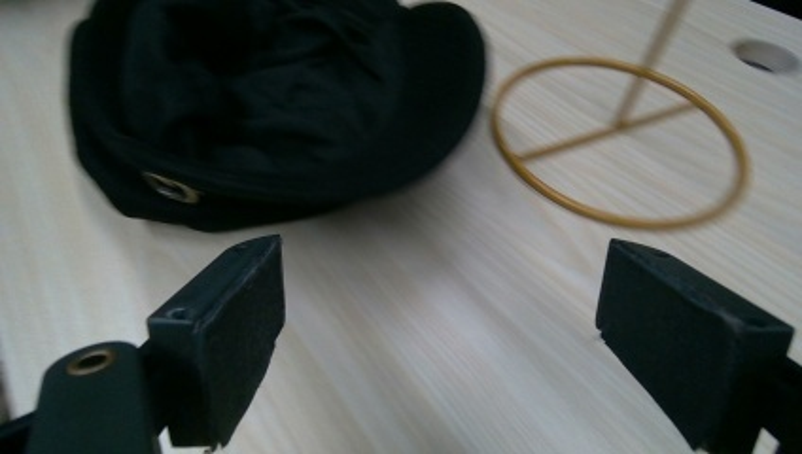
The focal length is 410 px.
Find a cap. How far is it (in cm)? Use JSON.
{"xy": [265, 104], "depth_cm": 24.5}
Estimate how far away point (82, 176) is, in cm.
24.2
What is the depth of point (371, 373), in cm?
17.9
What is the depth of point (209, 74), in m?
0.231
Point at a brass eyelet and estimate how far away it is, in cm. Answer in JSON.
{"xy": [171, 188], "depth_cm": 19.7}
